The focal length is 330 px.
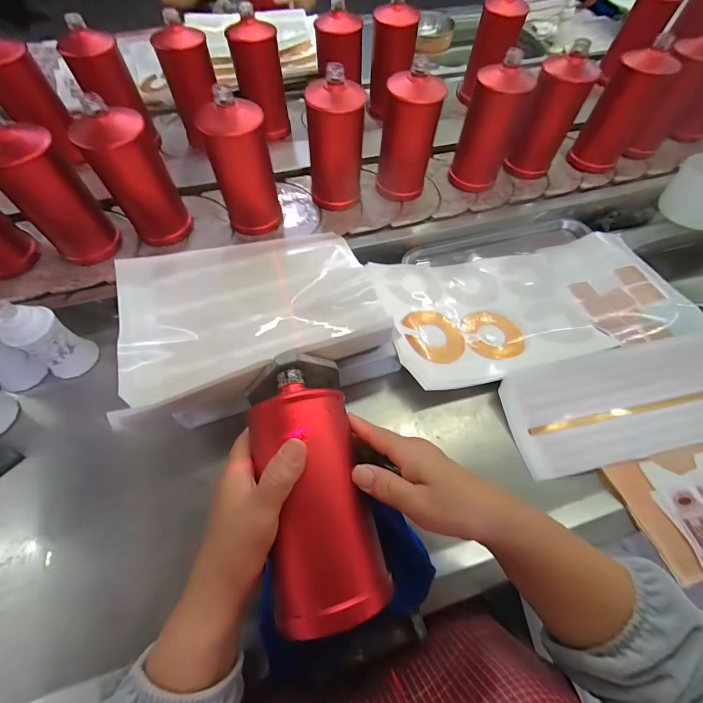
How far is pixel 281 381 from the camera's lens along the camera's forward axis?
31.2cm

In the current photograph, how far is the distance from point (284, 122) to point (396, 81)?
301mm

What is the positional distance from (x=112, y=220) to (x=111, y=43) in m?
0.297

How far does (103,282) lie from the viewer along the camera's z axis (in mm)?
494

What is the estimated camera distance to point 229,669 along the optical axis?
23.3cm

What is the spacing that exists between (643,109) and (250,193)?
0.685 meters

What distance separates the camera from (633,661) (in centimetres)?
21.8

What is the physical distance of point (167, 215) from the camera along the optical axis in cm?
51.3

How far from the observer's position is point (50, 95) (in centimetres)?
57.6

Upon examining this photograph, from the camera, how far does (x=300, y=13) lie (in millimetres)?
824

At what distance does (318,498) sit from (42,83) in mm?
818

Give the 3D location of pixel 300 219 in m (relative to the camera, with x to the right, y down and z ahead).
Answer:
(-0.090, -0.232, 0.581)

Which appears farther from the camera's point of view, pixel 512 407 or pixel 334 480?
pixel 512 407

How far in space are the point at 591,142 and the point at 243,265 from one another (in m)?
0.685

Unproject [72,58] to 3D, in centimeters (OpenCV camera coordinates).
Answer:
(-45.1, -47.4, 53.6)

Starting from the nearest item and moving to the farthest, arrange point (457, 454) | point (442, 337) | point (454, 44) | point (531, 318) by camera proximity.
point (457, 454) < point (442, 337) < point (531, 318) < point (454, 44)

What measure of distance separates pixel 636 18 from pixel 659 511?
1.008 m

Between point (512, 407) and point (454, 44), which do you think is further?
point (454, 44)

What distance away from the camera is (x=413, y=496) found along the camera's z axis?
0.238m

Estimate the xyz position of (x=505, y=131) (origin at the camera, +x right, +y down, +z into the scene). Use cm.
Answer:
(25.5, -36.5, 54.9)

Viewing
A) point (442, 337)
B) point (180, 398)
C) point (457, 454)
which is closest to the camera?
point (180, 398)

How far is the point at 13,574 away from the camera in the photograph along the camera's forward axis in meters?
0.339

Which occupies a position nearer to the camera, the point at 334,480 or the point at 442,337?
the point at 334,480
